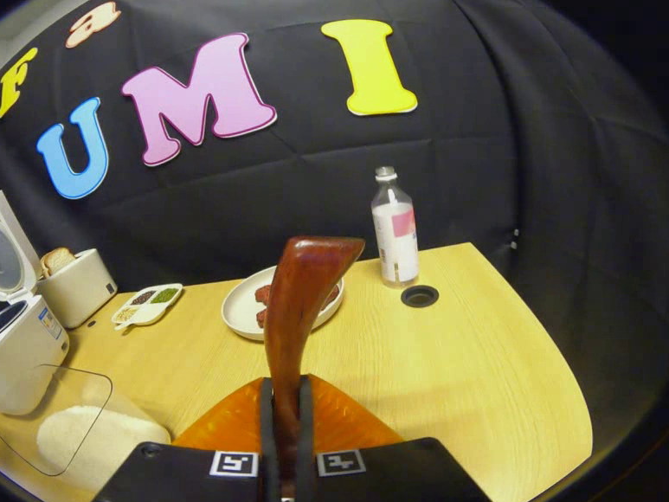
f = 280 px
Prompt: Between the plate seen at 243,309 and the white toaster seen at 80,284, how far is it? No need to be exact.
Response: 496 millimeters.

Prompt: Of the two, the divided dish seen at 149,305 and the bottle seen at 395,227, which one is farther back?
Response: The divided dish.

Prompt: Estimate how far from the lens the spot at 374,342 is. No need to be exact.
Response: 311 millimeters.

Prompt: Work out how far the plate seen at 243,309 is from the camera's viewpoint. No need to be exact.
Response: 432 millimeters.

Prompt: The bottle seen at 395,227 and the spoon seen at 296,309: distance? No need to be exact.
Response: 300 millimeters.

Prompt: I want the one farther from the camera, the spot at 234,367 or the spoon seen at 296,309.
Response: The spot at 234,367.

